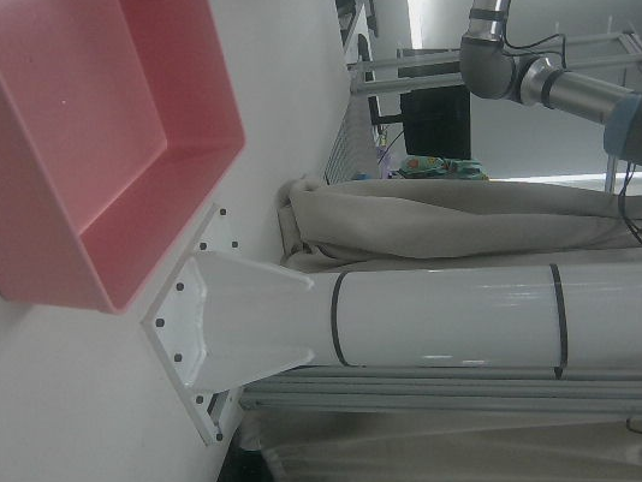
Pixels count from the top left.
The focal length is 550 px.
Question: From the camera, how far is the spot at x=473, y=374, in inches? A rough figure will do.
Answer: 30

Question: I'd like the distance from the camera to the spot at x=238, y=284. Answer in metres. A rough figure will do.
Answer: 0.72

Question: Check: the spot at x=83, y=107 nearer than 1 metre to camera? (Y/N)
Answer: Y.

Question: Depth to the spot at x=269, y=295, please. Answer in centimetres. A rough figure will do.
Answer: 71

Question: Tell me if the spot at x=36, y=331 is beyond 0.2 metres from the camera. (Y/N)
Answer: Y.

